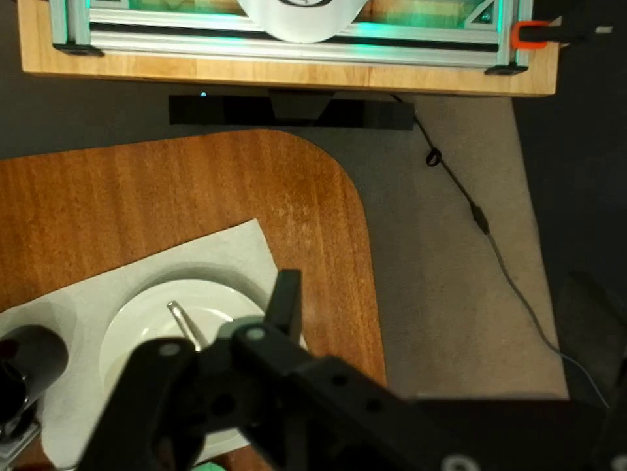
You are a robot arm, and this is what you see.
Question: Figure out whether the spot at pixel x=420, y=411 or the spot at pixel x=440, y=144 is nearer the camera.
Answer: spot at pixel x=420, y=411

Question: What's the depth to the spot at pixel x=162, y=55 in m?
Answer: 0.54

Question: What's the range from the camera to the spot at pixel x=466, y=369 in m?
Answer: 1.47

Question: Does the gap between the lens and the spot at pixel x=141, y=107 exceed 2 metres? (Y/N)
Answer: N

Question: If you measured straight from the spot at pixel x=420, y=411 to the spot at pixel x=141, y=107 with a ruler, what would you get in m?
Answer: 1.36

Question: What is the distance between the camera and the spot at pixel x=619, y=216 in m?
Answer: 1.42

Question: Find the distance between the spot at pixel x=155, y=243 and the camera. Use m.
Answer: 0.61

